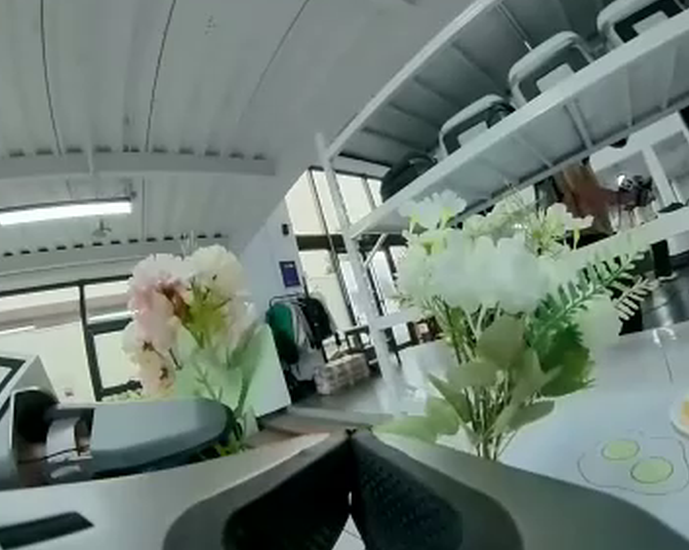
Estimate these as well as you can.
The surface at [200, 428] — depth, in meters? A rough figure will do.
Approx. 0.14 m.
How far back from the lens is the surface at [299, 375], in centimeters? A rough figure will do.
Approx. 399 cm.
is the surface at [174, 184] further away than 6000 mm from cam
No.
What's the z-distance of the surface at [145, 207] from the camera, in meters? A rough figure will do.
Approx. 2.93 m.
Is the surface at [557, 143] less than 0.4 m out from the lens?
No.
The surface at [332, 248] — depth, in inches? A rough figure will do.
Approx. 191 in.
